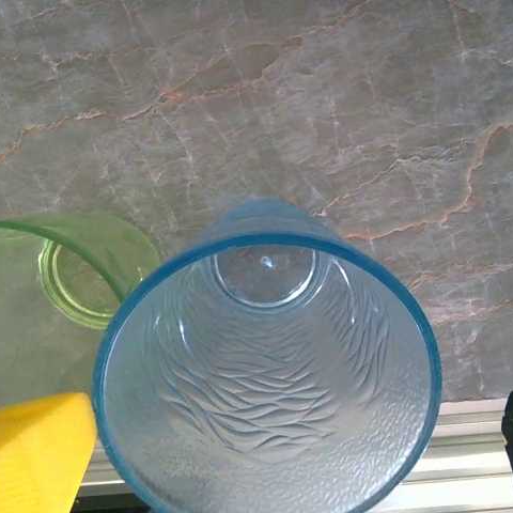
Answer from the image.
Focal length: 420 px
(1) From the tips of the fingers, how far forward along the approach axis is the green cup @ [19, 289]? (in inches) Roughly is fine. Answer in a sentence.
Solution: The approach depth from the fingertips to the green cup @ [19, 289] is about 5 inches.
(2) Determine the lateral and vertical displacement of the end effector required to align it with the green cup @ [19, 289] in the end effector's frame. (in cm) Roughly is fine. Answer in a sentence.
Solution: The alignment correction needed for the green cup @ [19, 289] in the tool frame is 15 centimeters to the left and 4 centimeters down.
